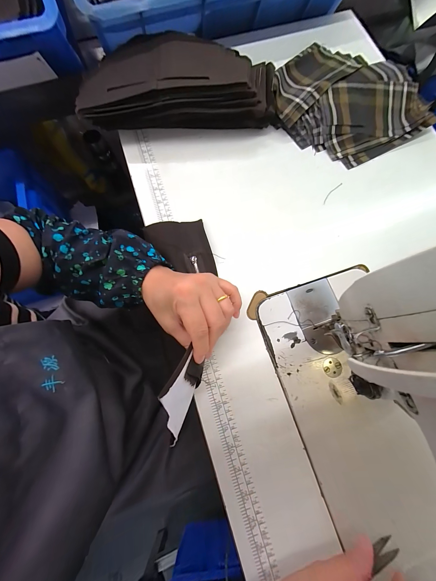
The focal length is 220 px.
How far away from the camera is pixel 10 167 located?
0.61m

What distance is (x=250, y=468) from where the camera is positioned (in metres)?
0.27

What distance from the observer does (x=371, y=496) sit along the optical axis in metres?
0.26

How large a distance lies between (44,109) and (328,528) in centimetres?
87.2

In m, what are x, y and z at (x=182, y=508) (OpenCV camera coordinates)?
(-0.134, 0.836, 0.868)

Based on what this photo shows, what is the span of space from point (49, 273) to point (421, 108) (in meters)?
0.67

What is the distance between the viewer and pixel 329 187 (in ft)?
1.13

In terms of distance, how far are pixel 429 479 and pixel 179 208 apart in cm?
50.6

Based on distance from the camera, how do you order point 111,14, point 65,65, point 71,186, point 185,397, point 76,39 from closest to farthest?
point 185,397
point 111,14
point 65,65
point 76,39
point 71,186

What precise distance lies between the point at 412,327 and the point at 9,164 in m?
0.92

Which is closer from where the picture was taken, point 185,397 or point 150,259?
point 185,397

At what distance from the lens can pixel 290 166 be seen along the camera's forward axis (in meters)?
0.36

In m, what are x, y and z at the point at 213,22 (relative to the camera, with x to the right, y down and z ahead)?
(-0.008, -0.504, 0.392)

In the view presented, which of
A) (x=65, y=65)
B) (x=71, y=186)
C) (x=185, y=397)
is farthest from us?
(x=71, y=186)

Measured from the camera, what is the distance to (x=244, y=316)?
30.6 centimetres

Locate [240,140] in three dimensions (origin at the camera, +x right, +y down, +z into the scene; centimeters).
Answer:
(4.1, -26.3, 37.2)

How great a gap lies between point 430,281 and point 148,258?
0.870ft

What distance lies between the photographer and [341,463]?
0.27 m

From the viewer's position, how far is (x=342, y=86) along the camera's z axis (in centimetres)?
34.7

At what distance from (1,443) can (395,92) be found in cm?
67.7

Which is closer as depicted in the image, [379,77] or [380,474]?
[380,474]

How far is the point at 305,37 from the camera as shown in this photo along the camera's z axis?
42.2 centimetres
